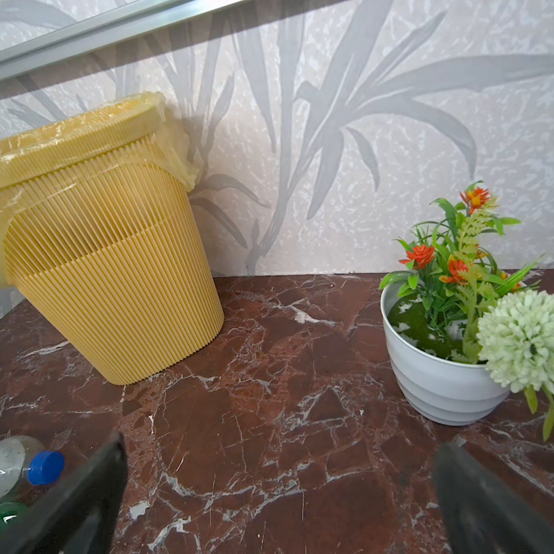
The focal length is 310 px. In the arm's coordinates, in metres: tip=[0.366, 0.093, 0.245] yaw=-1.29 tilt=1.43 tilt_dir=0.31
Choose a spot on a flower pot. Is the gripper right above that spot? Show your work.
Flower pot: at (438, 383)
Where the gripper would land: below the image
Offset right in the image ≈ 0.111 m
Offset up in the image ≈ 0.117 m
Image right, in the arm's axes = (cos(yaw), sin(yaw)) = (cos(-1.29), sin(-1.29)) = (0.277, -0.961)
Image up, in the arm's axes = (-sin(yaw), cos(yaw)) = (0.961, 0.277)
Move = offset right × image right + offset up × image up = 0.111 × (0.277, -0.961) + 0.117 × (0.961, 0.277) = (0.143, -0.074) m
Target = tip + move = (0.366, 0.093) + (0.143, -0.074) = (0.509, 0.019) m
Distance to move = √(0.143² + (-0.074)²) = 0.161 m
Lined up (within 0.02 m)? 0.161 ≥ 0.02, so no
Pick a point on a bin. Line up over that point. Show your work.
Bin: at (112, 287)
Where the gripper would land: below the image
Offset right in the image ≈ -0.201 m
Offset up in the image ≈ 0.240 m
Image right, in the arm's axes = (cos(yaw), sin(yaw)) = (cos(-1.29), sin(-1.29)) = (0.277, -0.961)
Image up, in the arm's axes = (-sin(yaw), cos(yaw)) = (0.961, 0.277)
Move = offset right × image right + offset up × image up = -0.201 × (0.277, -0.961) + 0.240 × (0.961, 0.277) = (0.175, 0.260) m
Target = tip + move = (0.366, 0.093) + (0.175, 0.260) = (0.541, 0.353) m
Distance to move = √(0.175² + 0.260²) = 0.313 m
Lined up already (within 0.02 m)? 0.313 ≥ 0.02, so no
